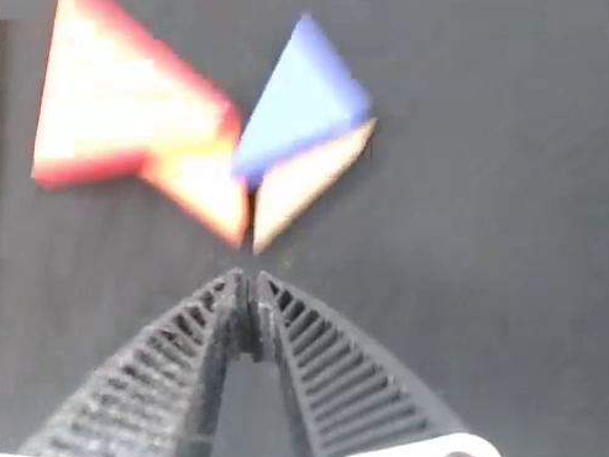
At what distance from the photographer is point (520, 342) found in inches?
6.61

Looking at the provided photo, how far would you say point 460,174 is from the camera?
0.611 ft

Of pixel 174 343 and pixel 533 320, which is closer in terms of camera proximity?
pixel 174 343

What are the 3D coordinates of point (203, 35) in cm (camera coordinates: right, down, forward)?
(-3.7, -7.1, 20.4)

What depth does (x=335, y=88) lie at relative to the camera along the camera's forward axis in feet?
0.619

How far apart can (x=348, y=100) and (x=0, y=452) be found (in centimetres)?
14.9

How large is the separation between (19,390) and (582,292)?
16.8 centimetres

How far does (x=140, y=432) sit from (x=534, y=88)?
174 millimetres

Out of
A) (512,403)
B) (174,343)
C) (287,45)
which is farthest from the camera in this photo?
(287,45)

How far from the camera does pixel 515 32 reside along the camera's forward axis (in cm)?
20.6

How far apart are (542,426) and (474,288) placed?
0.135 ft

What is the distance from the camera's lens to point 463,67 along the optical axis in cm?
20.0

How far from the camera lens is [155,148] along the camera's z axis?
17.8 centimetres

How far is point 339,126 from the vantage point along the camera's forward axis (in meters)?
0.181

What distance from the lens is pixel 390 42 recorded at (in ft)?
0.669

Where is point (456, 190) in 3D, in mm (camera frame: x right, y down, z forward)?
(49, -12, 184)

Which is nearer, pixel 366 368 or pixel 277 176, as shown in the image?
pixel 366 368

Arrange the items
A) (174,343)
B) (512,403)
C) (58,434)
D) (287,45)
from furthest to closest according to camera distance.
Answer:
(287,45), (512,403), (174,343), (58,434)

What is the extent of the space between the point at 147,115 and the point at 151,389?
111mm

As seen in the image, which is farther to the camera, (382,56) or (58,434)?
(382,56)

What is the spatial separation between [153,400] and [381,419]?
36 millimetres

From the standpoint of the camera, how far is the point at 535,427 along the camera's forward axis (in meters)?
0.160

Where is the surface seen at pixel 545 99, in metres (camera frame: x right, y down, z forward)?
(0.083, -0.045, 0.197)
